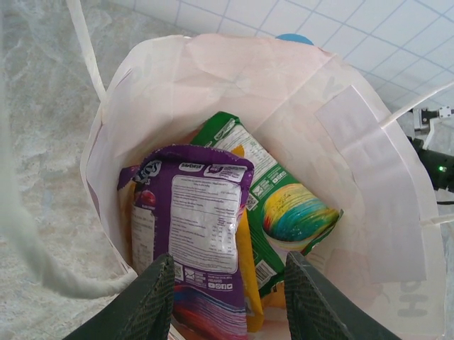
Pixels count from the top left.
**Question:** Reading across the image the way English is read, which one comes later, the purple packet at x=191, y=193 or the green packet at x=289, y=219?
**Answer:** the green packet

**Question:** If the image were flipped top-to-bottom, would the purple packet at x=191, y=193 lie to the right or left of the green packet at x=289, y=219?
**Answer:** left

